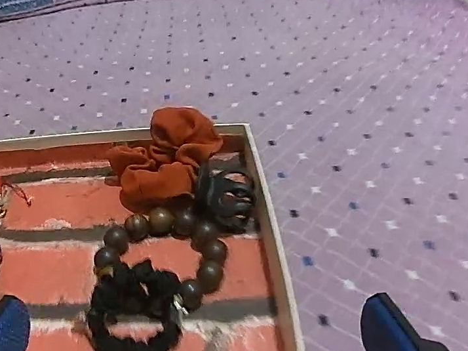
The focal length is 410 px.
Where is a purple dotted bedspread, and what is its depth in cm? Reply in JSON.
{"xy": [437, 172], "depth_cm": 35.3}
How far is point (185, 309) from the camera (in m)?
0.256
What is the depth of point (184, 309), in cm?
25.2
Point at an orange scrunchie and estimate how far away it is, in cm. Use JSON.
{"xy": [153, 174], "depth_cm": 32.8}
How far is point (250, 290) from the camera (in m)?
0.275
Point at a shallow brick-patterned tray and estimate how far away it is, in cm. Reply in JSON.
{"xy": [240, 343], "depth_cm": 24.4}
